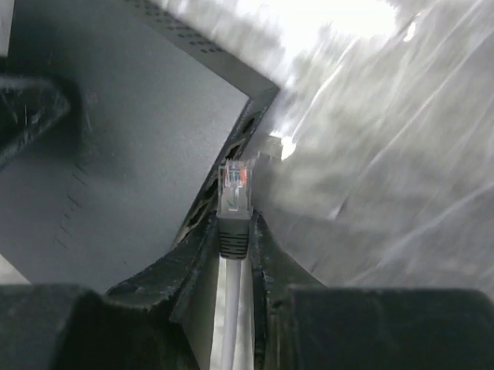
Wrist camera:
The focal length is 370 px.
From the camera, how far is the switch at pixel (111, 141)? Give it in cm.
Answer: 13.6 cm
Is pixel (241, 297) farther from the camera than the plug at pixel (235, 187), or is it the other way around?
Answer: Pixel (241, 297)
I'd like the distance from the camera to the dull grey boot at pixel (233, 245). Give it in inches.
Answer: 5.6 in
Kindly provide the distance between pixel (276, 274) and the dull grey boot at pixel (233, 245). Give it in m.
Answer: 0.058 m
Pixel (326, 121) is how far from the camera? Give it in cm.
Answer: 12.5 cm
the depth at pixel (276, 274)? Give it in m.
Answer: 0.085 m
